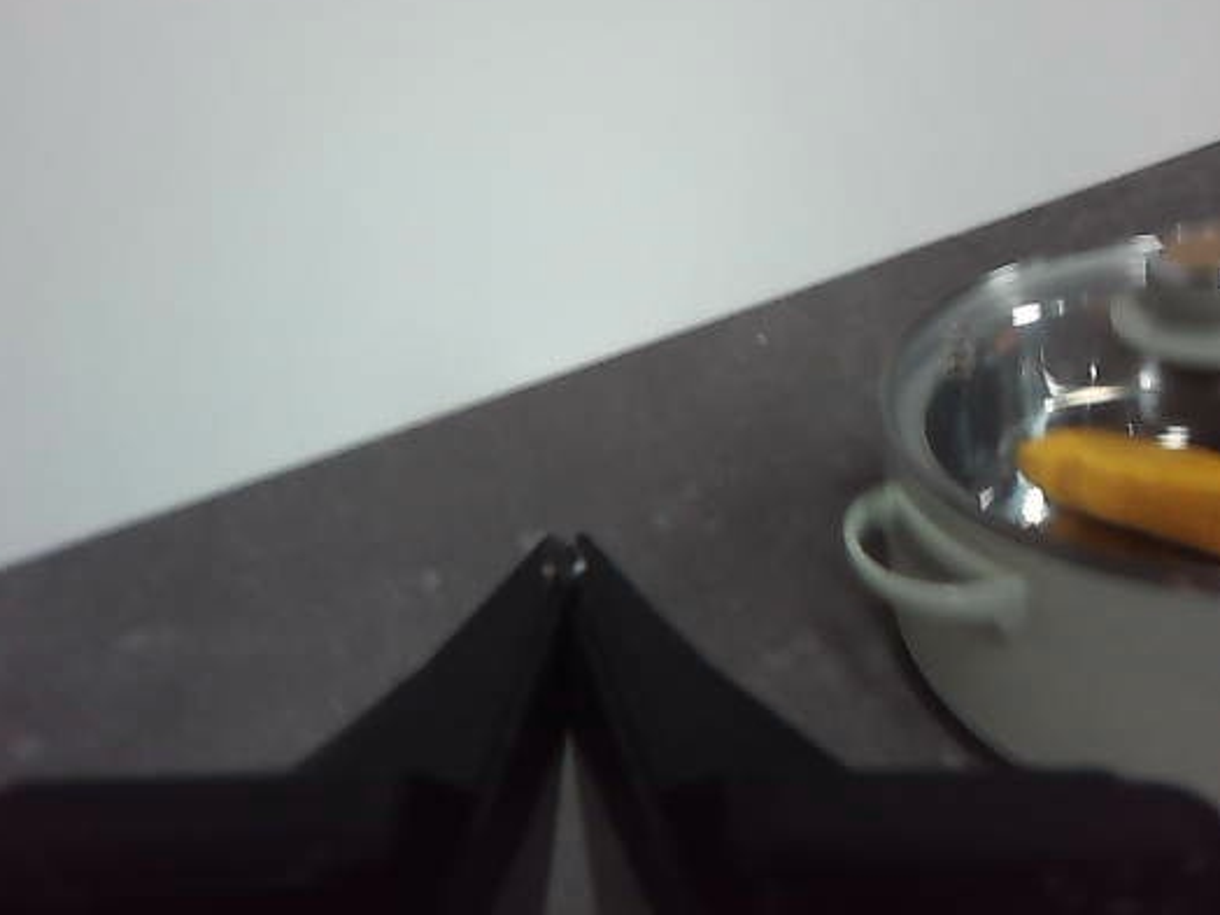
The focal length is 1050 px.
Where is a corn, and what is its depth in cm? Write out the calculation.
Pixel: (1174, 487)
Edge pixels: (1149, 537), (1165, 448)
Span in the image = √((1165 - 1149)² + (537 - 448)²) = 90 px
True span ≈ 3.9 cm
Depth = focal length × true span / span in the image = 1050 × 3.9 / 90 = 45.5 cm
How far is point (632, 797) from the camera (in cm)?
8.4
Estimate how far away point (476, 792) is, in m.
0.08
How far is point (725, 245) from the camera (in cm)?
84.7
